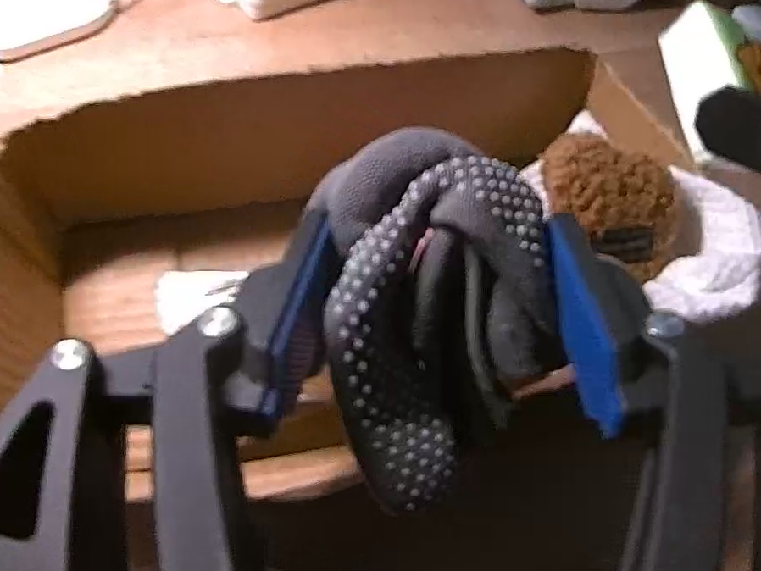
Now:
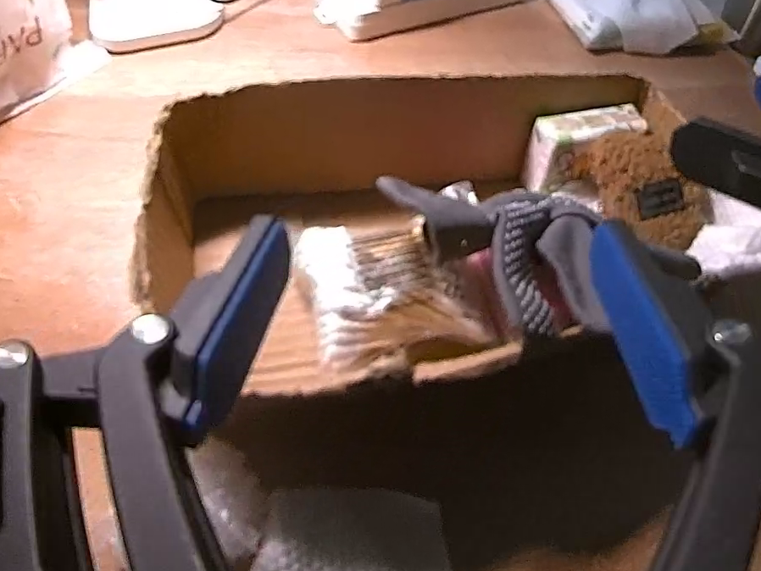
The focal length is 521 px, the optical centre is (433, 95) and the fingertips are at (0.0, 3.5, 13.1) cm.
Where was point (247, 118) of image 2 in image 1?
[101, 137]
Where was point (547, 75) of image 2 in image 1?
[458, 56]
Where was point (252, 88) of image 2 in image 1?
[92, 107]
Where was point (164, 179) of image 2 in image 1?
[3, 222]
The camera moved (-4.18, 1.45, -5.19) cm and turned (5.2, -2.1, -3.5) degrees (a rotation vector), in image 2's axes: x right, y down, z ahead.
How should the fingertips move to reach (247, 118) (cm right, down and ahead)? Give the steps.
In image 1: (101, 137)
Lens distortion: too large to triangulate
Depth by eye ≈ 22.3 cm
Right of the camera ≈ -8.3 cm
Down from the camera ≈ 1.0 cm
Offset = (right, down, depth) - fingertips = (-8.3, 1.0, 22.3) - (0.0, 3.5, 13.1) = (-8.3, -2.5, 9.2) cm
If I closed now, would that point be between the fingertips? no
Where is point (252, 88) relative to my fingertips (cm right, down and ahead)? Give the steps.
In image 1: (92, 107)
Lens distortion: too large to triangulate
Depth by eye ≈ 21.6 cm
Right of the camera ≈ -7.8 cm
Down from the camera ≈ -0.3 cm
Offset = (right, down, depth) - fingertips = (-7.8, -0.3, 21.6) - (0.0, 3.5, 13.1) = (-7.8, -3.8, 8.5) cm
If I closed now, would that point be between the fingertips? no
